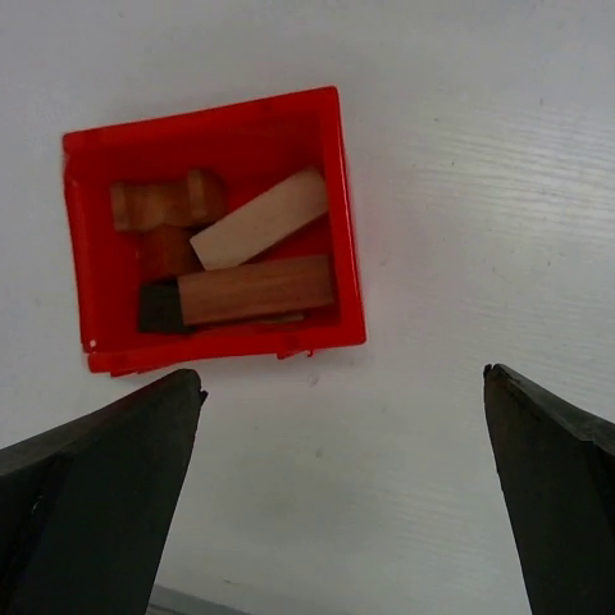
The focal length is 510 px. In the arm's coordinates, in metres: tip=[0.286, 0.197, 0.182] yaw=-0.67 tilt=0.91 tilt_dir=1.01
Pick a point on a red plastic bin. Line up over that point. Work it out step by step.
Red plastic bin: at (255, 144)
Where the gripper would land: (388, 350)
Gap right in the image ≈ -0.062 m
Gap up in the image ≈ 0.109 m
Image right, in the arm's axes = (cos(yaw), sin(yaw)) = (cos(-0.67), sin(-0.67)) = (0.784, -0.621)
Image up, in the arm's axes = (-sin(yaw), cos(yaw)) = (0.621, 0.784)
Move = gap right × image right + gap up × image up = -0.062 × (0.784, -0.621) + 0.109 × (0.621, 0.784) = (0.019, 0.124) m
Goal = tip + move = (0.286, 0.197) + (0.019, 0.124) = (0.305, 0.321) m
Length of the move = √(0.019² + 0.124²) = 0.125 m
Lined up already (within 0.02 m)? 0.125 ≥ 0.02, so no
